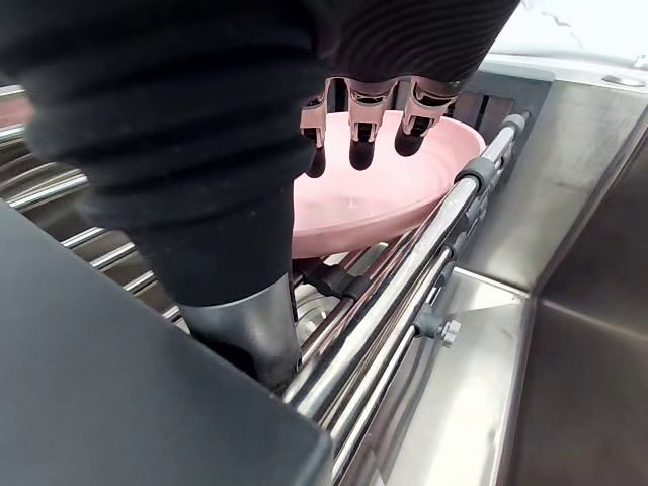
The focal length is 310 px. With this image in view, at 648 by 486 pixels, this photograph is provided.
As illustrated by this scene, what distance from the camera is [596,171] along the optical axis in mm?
231

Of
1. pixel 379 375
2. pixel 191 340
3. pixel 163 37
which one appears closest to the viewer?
pixel 163 37

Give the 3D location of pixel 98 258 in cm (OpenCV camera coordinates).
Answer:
(-13.5, 0.3, 18.9)

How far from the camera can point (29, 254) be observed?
0.08 metres

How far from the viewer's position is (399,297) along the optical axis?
0.294 ft

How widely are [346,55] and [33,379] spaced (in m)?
0.09

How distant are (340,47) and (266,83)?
0.03 metres

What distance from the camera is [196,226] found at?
53mm

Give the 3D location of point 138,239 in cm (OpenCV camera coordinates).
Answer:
(-3.2, -0.3, 5.4)

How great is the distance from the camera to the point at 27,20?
0.04 meters

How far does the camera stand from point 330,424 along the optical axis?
82 mm

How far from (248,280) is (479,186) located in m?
0.12

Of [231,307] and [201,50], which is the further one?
[231,307]

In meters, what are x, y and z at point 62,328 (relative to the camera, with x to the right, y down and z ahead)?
(-0.052, 0.015, 0.062)

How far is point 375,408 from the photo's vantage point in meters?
0.10

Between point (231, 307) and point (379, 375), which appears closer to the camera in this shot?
point (231, 307)

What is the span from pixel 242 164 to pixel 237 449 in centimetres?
4.6

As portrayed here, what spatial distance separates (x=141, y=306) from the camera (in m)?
0.07

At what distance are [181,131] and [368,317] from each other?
60 millimetres

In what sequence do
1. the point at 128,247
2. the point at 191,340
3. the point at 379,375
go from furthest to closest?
1. the point at 128,247
2. the point at 379,375
3. the point at 191,340

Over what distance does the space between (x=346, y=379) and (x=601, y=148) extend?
0.906ft

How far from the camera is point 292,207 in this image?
2.52 inches

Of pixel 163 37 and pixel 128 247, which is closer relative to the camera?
pixel 163 37
